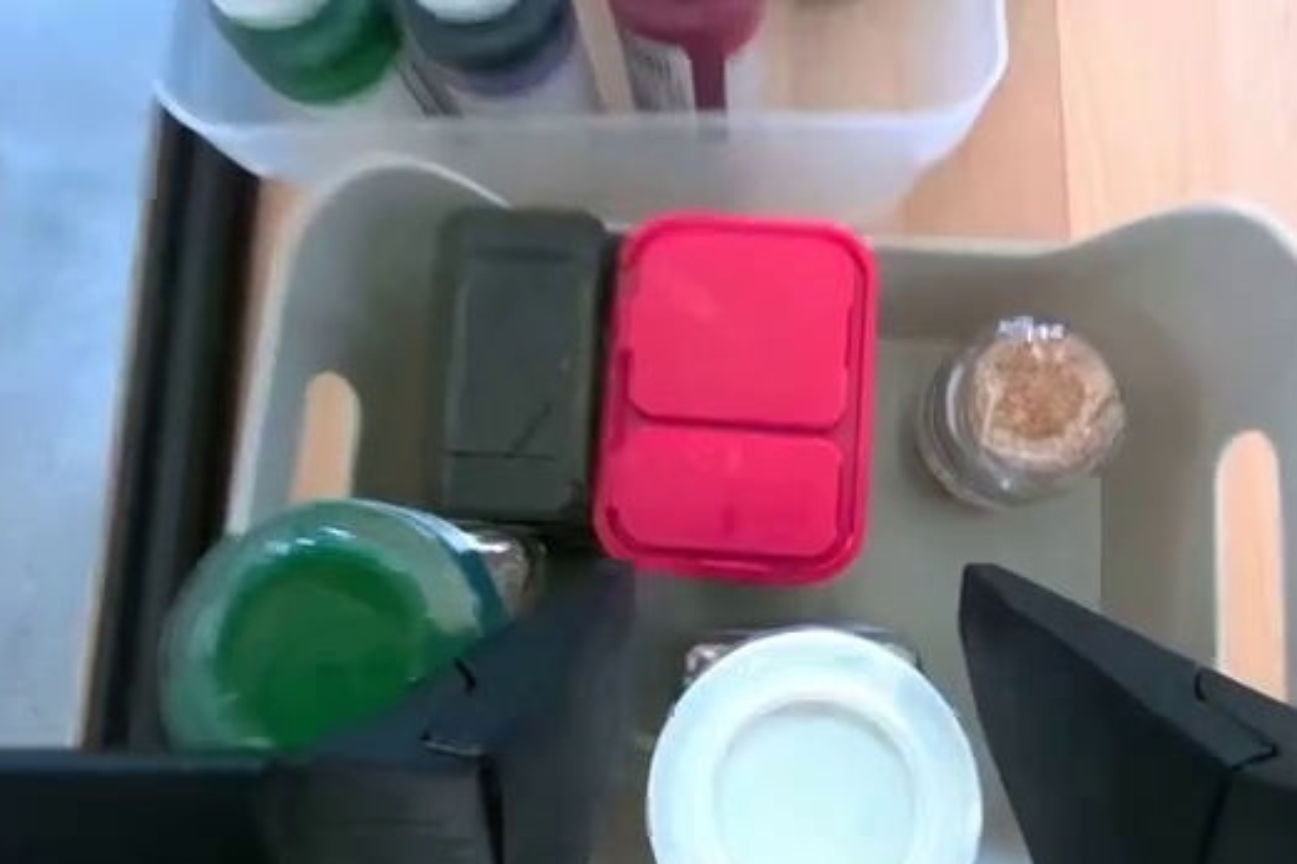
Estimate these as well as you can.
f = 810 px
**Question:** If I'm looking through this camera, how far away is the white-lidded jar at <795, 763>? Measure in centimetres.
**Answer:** Its depth is about 10.7 centimetres.

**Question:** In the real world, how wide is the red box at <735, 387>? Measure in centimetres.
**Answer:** It measures about 4.7 centimetres.

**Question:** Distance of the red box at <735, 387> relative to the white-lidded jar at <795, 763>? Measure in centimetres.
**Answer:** Around 6.4 centimetres.

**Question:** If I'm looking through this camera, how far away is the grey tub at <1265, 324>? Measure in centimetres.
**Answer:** About 15.3 centimetres from the camera.

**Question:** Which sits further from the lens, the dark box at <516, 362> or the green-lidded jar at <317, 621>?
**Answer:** The dark box, I'd say.

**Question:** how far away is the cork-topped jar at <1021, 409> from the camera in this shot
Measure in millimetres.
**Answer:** It's 166 millimetres away.

